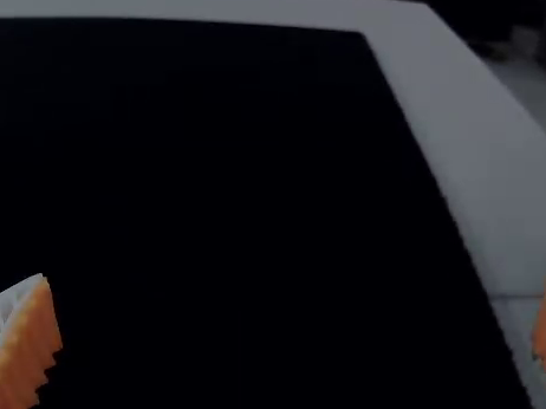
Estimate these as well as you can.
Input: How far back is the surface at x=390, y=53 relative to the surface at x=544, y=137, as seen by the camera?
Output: 0.164 m
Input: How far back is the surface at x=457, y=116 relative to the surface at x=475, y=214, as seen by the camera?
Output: 0.169 m
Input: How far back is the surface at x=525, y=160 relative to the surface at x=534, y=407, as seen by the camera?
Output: 0.284 m
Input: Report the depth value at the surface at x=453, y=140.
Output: 0.647 m
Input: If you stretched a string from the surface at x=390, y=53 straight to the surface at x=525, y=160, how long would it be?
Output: 0.288 m
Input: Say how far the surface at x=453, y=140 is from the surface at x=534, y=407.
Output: 0.356 m
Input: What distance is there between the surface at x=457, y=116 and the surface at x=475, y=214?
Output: 0.203 m
